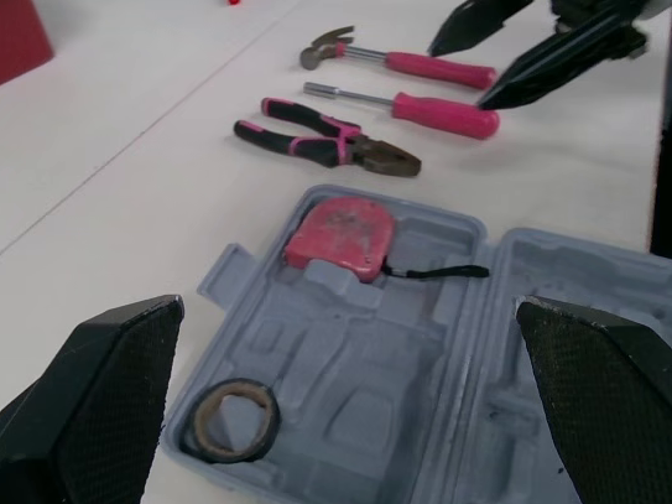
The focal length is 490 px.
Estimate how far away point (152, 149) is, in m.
0.42
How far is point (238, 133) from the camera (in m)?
0.40
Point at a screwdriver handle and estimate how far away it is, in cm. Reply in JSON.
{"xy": [472, 76], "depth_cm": 43.5}
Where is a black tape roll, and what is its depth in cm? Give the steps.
Pixel: (206, 448)
Endpoints: (185, 421), (280, 421)
Span in the image = 280 - 185 = 95 px
Physical span ~ 4.7 cm
Depth = focal length * physical span / span in the image = 490 * 4.7 / 95 = 24.2 cm
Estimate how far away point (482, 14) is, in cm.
32.6
